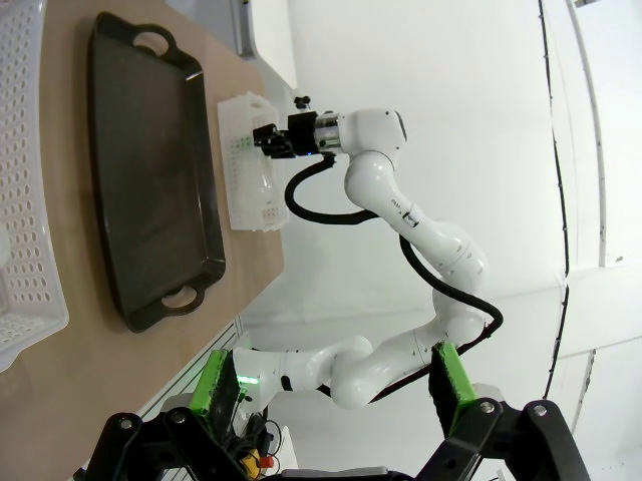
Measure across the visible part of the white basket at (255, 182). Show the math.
Real size ≈ 27.7 cm
Edges: (244, 96), (260, 230)
Size in pixels = √((260 − 244)² + (230 − 96)²) = 135 px
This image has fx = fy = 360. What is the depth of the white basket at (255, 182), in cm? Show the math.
Distance from the camera = focal length × real size ÷ size in pixels = 360 × 27.7 ÷ 135 = 73.9 cm
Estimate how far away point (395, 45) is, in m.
1.450
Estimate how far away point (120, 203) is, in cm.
39.8
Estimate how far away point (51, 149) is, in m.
0.286
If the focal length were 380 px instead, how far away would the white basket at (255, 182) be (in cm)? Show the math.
Distance from the camera = focal length × real size ÷ size in pixels = 380 × 27.7 ÷ 135 = 78.0 cm
